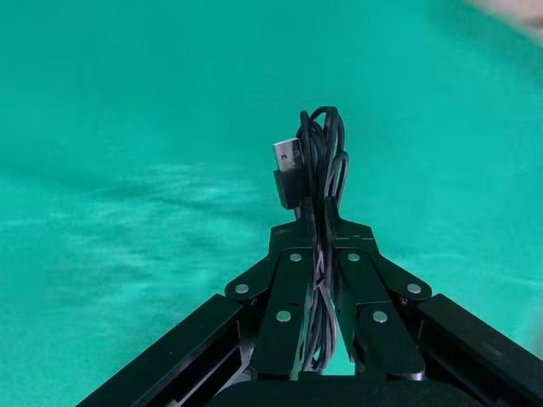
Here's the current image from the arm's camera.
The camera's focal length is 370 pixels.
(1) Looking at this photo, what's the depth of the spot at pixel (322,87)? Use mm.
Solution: 247
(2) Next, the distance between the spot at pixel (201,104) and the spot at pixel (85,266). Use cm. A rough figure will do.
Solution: 11
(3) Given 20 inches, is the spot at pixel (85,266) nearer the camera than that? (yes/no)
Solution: yes
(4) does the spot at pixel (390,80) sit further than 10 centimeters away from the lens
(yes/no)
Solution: yes
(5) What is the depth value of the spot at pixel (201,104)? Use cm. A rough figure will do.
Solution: 22
